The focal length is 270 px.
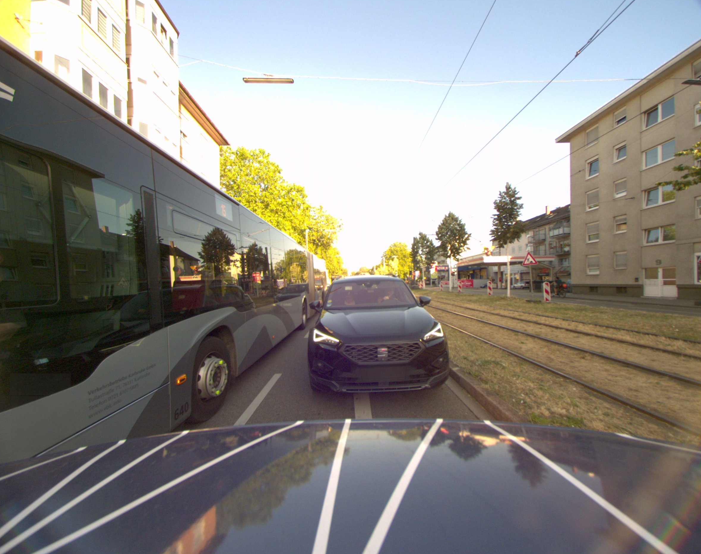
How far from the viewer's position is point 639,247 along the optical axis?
758 inches

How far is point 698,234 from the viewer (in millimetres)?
16055

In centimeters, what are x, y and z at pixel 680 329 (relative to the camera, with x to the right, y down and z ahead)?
(951, 152, 783)

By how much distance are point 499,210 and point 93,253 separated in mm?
19853

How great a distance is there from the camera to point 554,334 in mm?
7703

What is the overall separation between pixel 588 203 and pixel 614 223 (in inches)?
125

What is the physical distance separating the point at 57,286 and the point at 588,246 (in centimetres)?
3106

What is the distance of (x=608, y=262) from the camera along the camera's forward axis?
21547mm

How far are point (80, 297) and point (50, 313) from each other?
182 millimetres

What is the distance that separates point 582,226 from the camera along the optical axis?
23.9 m

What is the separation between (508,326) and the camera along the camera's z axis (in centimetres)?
926

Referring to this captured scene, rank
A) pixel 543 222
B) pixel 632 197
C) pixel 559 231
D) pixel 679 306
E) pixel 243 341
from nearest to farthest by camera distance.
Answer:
pixel 243 341
pixel 679 306
pixel 632 197
pixel 559 231
pixel 543 222

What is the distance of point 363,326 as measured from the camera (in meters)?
3.68

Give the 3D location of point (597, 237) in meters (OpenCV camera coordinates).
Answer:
(20.43, -3.22, 22.60)

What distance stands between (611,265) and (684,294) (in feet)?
16.3

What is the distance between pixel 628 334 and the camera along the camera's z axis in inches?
303

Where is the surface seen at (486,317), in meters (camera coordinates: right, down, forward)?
(5.74, 1.71, 11.39)

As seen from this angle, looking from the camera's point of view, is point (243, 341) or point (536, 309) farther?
point (536, 309)

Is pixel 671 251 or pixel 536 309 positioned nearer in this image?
pixel 536 309

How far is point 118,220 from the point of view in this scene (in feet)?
6.39

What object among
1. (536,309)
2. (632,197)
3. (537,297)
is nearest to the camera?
(536,309)

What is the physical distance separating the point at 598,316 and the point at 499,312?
3442 mm

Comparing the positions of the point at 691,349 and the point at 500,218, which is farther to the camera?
the point at 500,218
